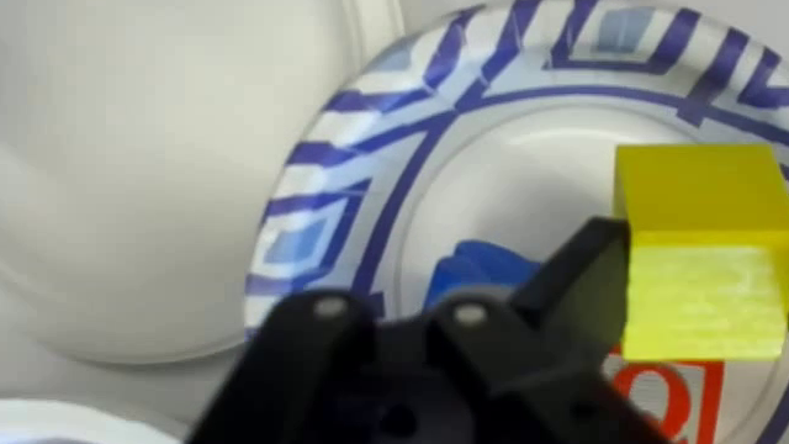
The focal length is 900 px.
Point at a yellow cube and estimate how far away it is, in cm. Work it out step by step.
Pixel: (711, 252)
Edges: (708, 144), (708, 361)
Span in pixels = 361 - 144 = 217 px
True span ≈ 4.0 cm
Distance = focal length · true span / span in pixels = 900 · 4.0 / 217 = 16.6 cm
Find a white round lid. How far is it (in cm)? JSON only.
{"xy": [114, 45], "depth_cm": 24.2}
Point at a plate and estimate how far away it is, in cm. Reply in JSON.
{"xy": [310, 197], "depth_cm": 20.2}
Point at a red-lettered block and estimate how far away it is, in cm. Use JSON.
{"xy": [673, 401], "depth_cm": 9.7}
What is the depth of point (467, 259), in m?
0.216
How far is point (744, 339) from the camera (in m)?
0.161
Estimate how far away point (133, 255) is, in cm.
24.7
